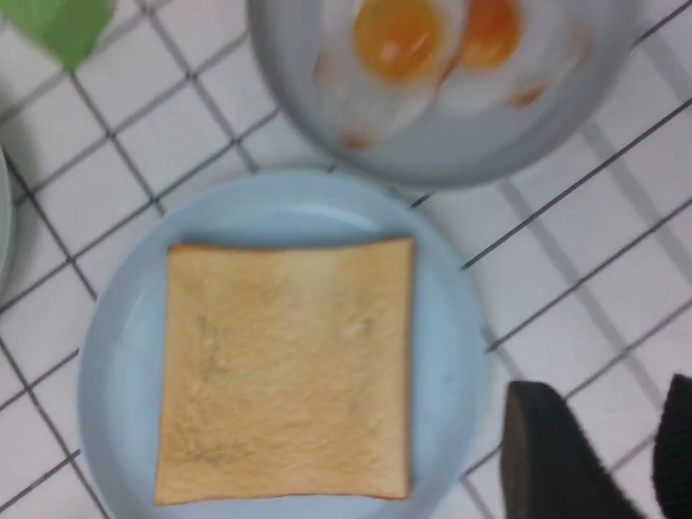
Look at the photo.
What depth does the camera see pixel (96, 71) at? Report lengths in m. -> 0.358 metres
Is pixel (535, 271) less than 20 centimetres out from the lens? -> nope
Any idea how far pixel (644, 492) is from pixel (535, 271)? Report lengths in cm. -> 12.0 centimetres
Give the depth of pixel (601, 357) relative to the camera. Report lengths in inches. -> 13.0 inches
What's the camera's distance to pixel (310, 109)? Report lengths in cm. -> 34.8 centimetres
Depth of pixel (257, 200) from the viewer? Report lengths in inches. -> 12.9 inches
